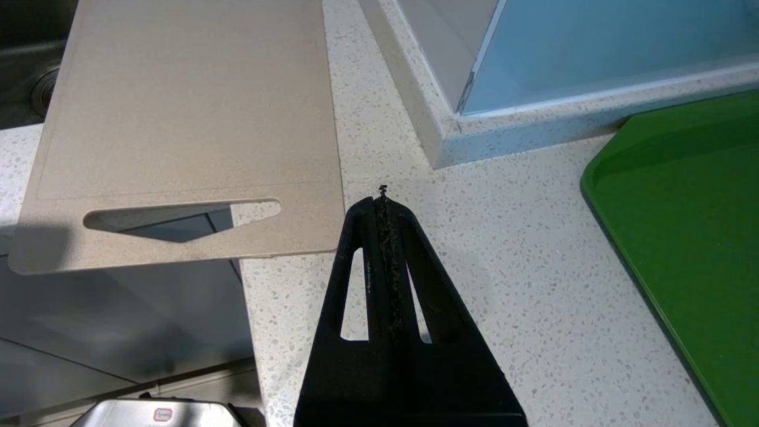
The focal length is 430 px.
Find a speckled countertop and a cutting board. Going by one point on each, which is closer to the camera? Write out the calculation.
Speckled countertop: at (509, 264), depth ≈ 32.9 cm
Cutting board: at (193, 106), depth ≈ 38.3 cm
Compare the depths: 32.9 < 38.3
Closer to the camera: speckled countertop
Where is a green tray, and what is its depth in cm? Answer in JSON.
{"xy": [694, 252], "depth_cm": 34.8}
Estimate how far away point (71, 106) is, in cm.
37.8
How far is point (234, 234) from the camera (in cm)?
32.2
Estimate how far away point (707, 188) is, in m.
0.385
